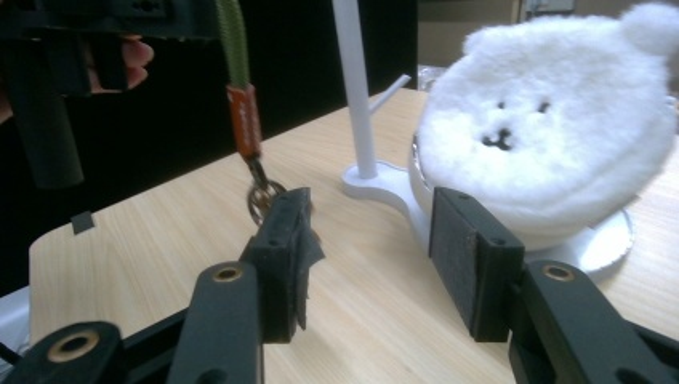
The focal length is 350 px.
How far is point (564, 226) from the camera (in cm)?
16.6
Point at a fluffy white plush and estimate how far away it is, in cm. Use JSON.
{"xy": [548, 127], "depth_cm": 18.8}
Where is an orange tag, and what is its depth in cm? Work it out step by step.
Pixel: (241, 96)
Edges: (240, 90), (252, 159)
Apparent size = sqrt((252 - 240)**2 + (159 - 90)**2) = 70 px
True size ~ 3.5 cm
Depth = focal length * true size / apparent size = 350 * 3.5 / 70 = 17.5 cm
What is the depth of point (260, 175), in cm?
18.8
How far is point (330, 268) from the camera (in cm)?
28.6
